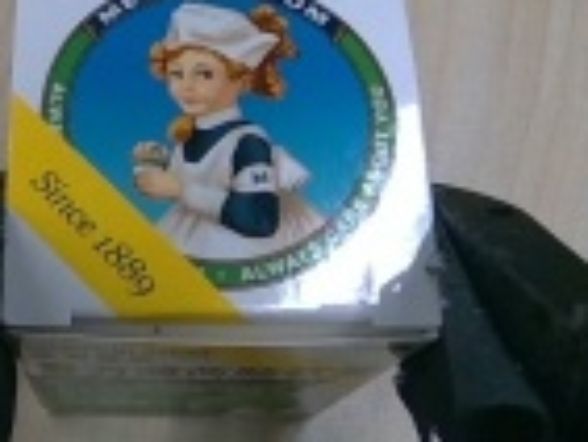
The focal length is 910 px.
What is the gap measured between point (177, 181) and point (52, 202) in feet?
0.038

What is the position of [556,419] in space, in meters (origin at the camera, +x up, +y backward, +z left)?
(-0.016, -0.076, -0.020)

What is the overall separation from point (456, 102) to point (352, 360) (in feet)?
0.326

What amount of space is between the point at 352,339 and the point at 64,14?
4.1 centimetres

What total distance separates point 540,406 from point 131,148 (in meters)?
0.041

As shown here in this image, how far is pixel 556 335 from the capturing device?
0.252 ft

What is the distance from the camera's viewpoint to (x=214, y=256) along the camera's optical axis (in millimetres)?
81

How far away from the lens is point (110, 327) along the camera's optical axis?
0.078 metres

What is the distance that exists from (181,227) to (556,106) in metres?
0.120

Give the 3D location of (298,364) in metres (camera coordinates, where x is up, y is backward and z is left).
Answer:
(-0.014, -0.091, 0.000)

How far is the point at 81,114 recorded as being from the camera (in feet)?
0.272

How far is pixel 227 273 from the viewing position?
8.0 cm

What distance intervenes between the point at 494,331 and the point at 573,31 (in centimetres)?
12.0

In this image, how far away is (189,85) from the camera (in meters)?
0.085

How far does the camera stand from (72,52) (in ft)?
0.279

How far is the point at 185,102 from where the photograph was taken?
0.085 metres

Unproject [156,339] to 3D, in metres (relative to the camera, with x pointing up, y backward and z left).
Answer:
(-0.011, -0.080, 0.012)

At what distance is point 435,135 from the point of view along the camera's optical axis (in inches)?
6.96
